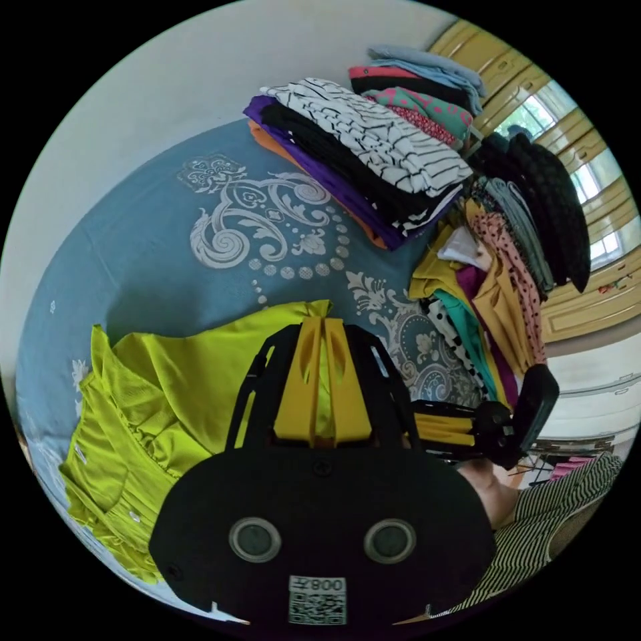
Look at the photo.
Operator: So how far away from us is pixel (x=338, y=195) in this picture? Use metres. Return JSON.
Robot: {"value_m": 0.278}
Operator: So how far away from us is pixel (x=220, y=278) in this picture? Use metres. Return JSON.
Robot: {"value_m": 0.240}
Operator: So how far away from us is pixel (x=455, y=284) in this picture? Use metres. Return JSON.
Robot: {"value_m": 0.273}
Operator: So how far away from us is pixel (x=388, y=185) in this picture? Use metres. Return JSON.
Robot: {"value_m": 0.216}
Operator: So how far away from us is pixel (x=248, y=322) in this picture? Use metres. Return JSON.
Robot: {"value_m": 0.233}
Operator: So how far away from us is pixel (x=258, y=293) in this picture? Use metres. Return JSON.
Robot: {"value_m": 0.254}
